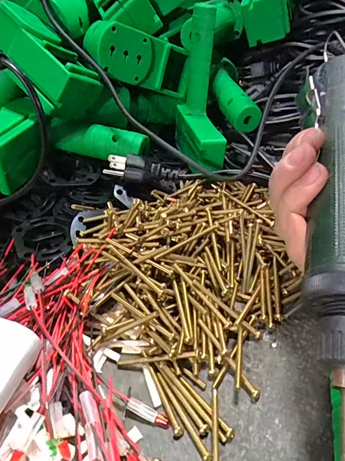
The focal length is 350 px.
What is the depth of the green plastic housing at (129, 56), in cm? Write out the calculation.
Endpoints: (84, 37), (184, 73)
Physical size ≈ 11.4 cm
Apparent size = √((184 - 84)² + (73 - 37)²) = 106 px
Distance = focal length · physical size / apparent size = 350 · 11.4 / 106 = 37.6 cm
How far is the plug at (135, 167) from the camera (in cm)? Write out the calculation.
Endpoints: (107, 161), (177, 179)
Physical size ≈ 6.8 cm
Apparent size = √((177 - 107)² + (179 - 161)²) = 72 px
Distance = focal length · physical size / apparent size = 350 · 6.8 / 72 = 33.1 cm
